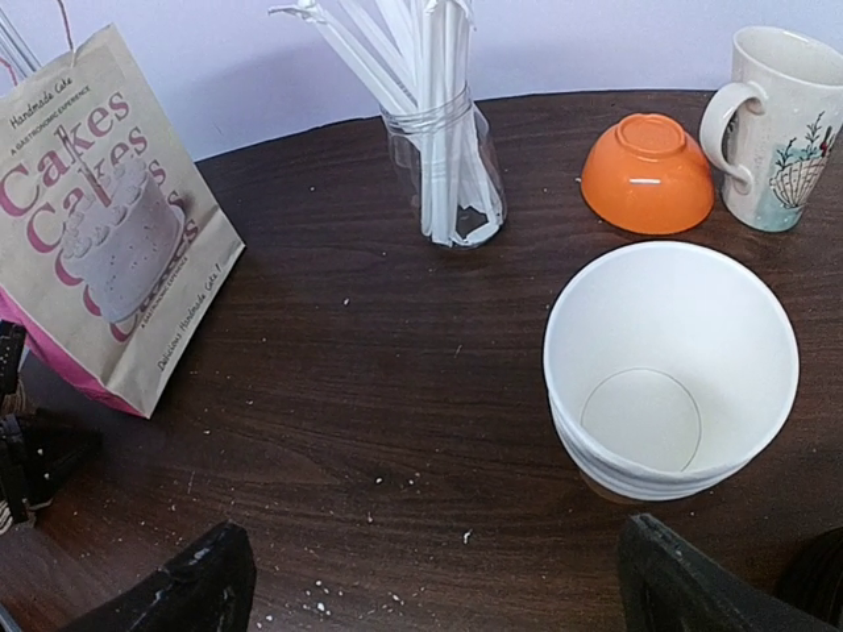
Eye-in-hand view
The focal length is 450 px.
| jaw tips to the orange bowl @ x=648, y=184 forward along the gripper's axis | 24 cm |
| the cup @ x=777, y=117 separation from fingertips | 30 cm |
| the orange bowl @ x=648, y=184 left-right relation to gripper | right |
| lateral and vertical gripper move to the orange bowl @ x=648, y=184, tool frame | 16 cm to the right; 6 cm up |
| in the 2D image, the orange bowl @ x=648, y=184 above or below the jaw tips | above |
